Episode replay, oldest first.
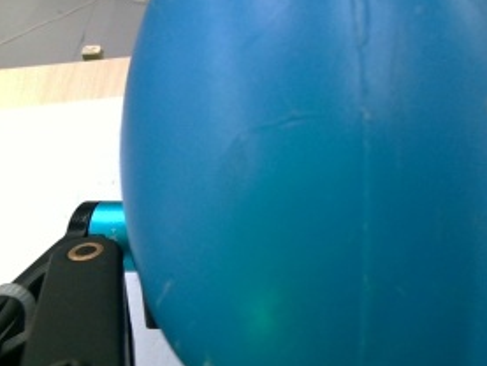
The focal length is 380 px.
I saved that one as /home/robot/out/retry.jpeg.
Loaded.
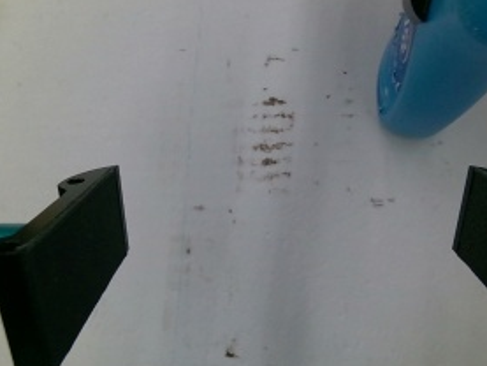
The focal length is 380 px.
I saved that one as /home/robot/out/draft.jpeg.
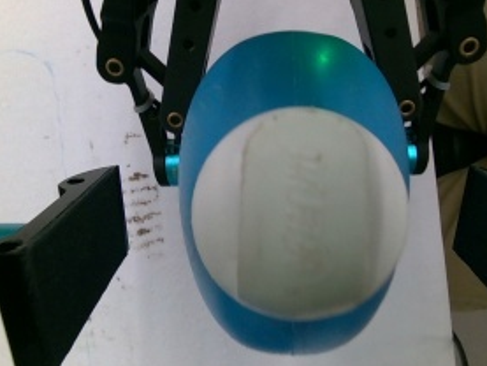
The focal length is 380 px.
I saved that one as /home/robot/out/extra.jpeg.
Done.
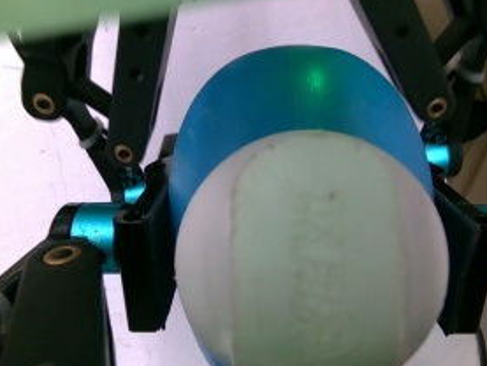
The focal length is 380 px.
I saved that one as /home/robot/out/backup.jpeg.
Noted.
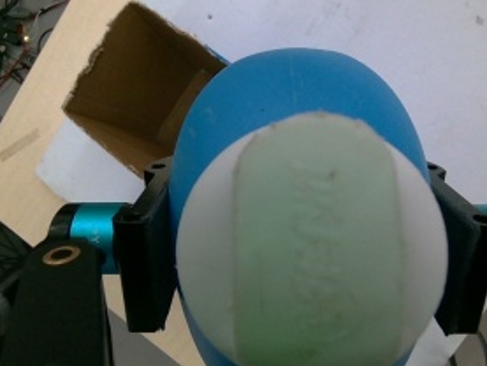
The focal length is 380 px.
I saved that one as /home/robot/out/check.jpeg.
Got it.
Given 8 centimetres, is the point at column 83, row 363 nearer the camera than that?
Yes.
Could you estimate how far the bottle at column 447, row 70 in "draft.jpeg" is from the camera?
~16.2 centimetres.
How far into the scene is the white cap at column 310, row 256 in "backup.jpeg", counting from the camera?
~6.2 centimetres.
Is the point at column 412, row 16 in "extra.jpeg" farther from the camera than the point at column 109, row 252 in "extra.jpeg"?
Yes.
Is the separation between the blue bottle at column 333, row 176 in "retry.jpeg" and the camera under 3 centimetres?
No.
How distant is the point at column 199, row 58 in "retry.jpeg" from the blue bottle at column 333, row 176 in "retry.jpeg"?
~2.4 centimetres.
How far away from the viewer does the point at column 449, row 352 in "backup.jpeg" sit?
~29.2 centimetres.
